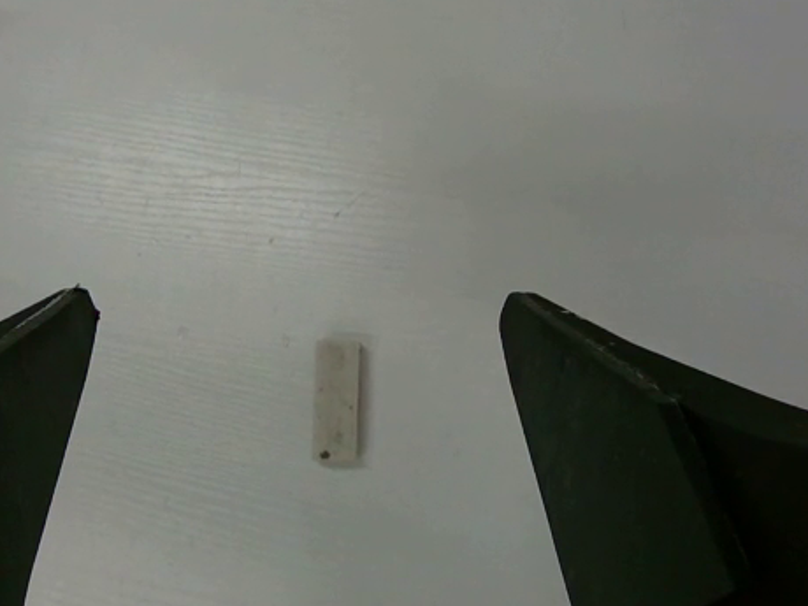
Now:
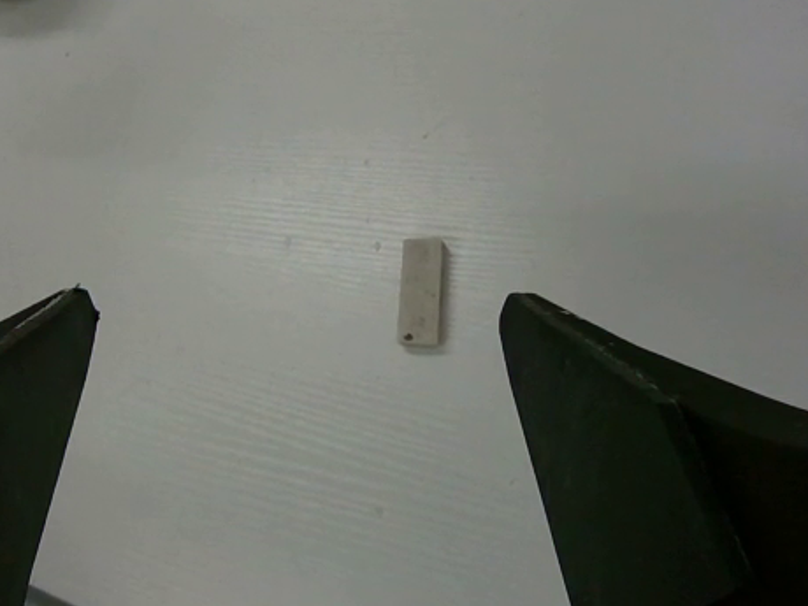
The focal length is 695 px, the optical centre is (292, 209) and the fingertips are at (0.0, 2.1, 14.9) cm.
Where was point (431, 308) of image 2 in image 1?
[348, 422]
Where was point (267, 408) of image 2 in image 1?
[164, 528]
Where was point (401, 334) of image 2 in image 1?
[316, 451]
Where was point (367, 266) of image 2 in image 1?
[275, 367]
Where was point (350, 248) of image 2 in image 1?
[255, 345]
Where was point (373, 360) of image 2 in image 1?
[285, 476]
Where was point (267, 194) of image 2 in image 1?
[156, 272]
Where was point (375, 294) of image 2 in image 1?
[285, 400]
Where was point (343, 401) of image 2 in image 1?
[252, 522]
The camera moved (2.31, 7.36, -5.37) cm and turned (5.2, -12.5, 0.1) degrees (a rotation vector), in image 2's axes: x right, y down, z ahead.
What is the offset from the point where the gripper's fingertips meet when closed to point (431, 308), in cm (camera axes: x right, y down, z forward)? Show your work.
In image 1: (348, 422)
Lens distortion: small
Corrected for the turn = (348, 422) rotated by (-5.2, 12.5, -0.1) degrees = (511, 504)
Shift in y = 504 - 308 = 196 px
Pixels from centre = 504 - 209 = 295 px
Depth = (focal length * move down - pixels from centre * move ahead) / shift = (695 * 7.36 - 295 * (-5.37)) / 196 = (5115.2 - (-1584.15)) / 196 = 6699.35 / 196 = 34.2 cm
Right of the camera = (x - centre x) * depth / focal length = (431 - 292) * 34.2 / 695 = 6.8 cm
Down from the camera = (y - centre y) * depth / focal length = (308 - 209) * 34.2 / 695 = 4.9 cm
Offset = (right, down, depth) - fingertips = (6.8, 4.9, 34.2) - (0.0, 2.1, 14.9) = (6.8, 2.8, 19.3) cm
If I closed now, would that point be between the fingertips? no
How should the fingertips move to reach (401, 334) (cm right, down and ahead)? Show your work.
In image 1: (316, 451)
Lens distortion: small
Corrected for the turn = (316, 451) rotated by (-5.2, 12.5, -0.1) degrees = (476, 534)
Shift in y = 534 - 334 = 200 px
Pixels from centre = 534 - 209 = 325 px
Depth = (focal length * move down - pixels from centre * move ahead) / shift = (695 * 7.36 - 325 * (-5.37)) / 200 = (5115.2 - (-1745.25)) / 200 = 6860.45 / 200 = 34.3 cm
Right of the camera = (x - centre x) * depth / focal length = (401 - 292) * 34.3 / 695 = 5.4 cm
Down from the camera = (y - centre y) * depth / focal length = (334 - 209) * 34.3 / 695 = 6.2 cm
Offset = (right, down, depth) - fingertips = (5.4, 6.2, 34.3) - (0.0, 2.1, 14.9) = (5.4, 4.1, 19.4) cm
If I closed now, would that point be between the fingertips? no
